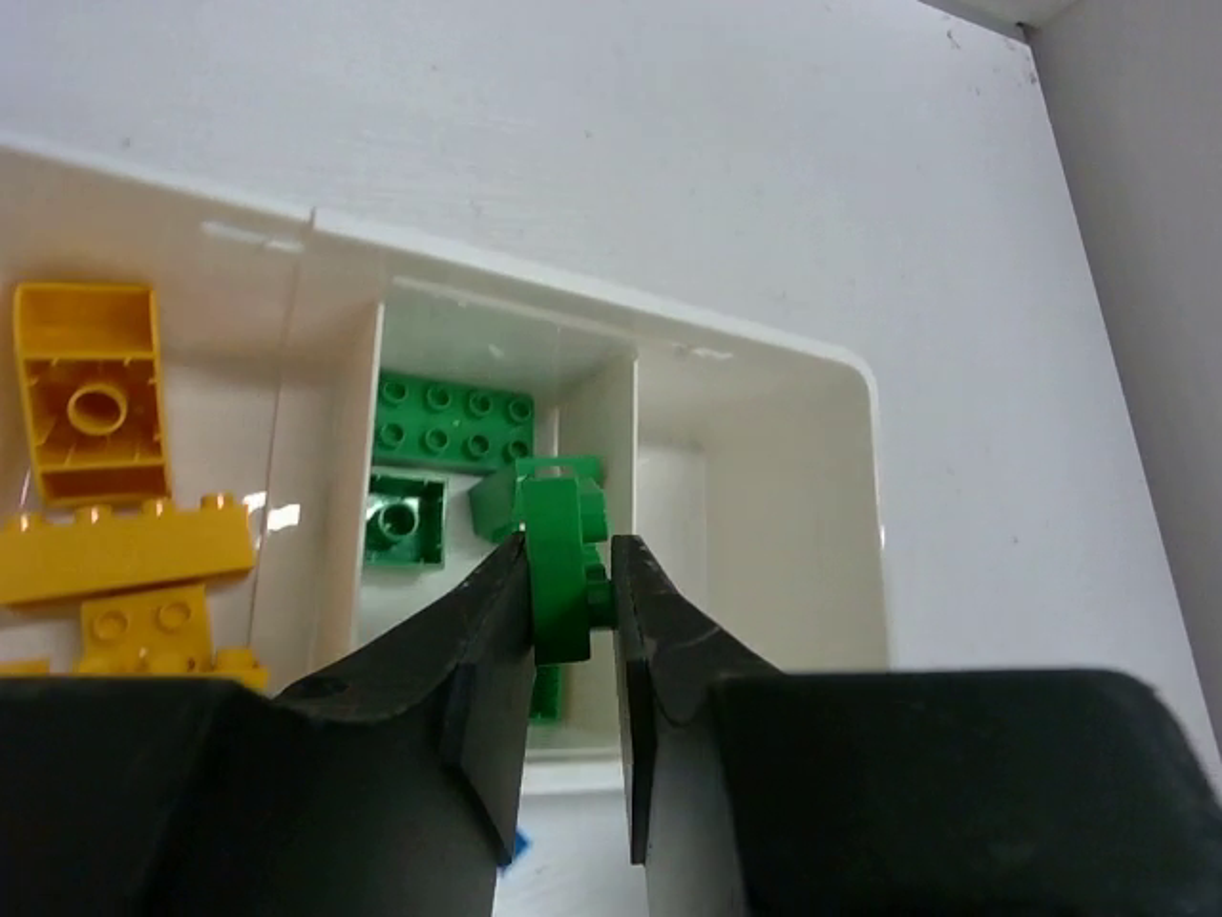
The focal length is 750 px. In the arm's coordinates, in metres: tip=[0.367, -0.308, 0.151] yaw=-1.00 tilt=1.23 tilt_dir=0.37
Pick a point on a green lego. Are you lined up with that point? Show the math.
Green lego: pixel (430, 421)
Going straight down, the gripper lands at: (585, 550)
Gap right in the image ≈ -0.001 m
Gap up in the image ≈ 0.068 m
Image right, in the arm's axes = (cos(yaw), sin(yaw)) = (cos(-1.00), sin(-1.00)) = (0.540, -0.841)
Image up, in the arm's axes = (-sin(yaw), cos(yaw)) = (0.841, 0.540)
Move = gap right × image right + gap up × image up = -0.001 × (0.540, -0.841) + 0.068 × (0.841, 0.540) = (0.057, 0.038) m
Target = tip + move = (0.367, -0.308) + (0.057, 0.038) = (0.424, -0.270) m
Length of the move = √(0.057² + 0.038²) = 0.069 m
Lined up (within 0.02 m)? 0.069 ≥ 0.02, so no
